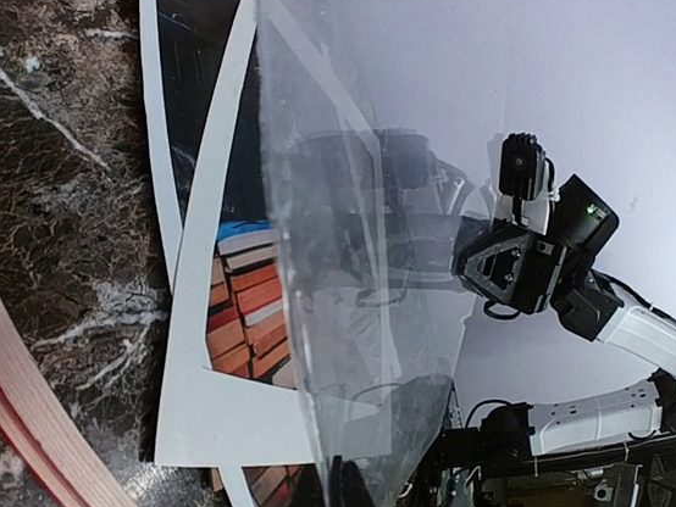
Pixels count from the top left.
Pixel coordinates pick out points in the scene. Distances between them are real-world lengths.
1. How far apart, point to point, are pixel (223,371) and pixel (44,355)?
It comes to 101 mm.
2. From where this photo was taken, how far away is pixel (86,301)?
Maybe 149 mm.
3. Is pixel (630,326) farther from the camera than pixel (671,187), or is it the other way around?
It would be pixel (671,187).
